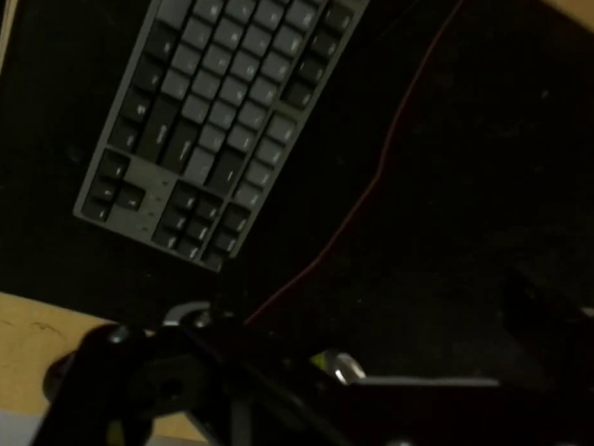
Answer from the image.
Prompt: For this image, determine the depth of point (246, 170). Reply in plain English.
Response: The depth is 349 mm.

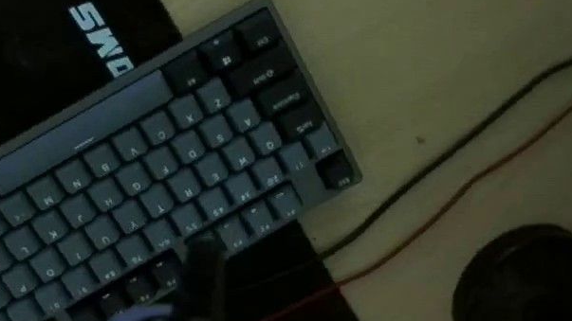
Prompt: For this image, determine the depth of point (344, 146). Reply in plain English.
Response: The depth is 439 mm.

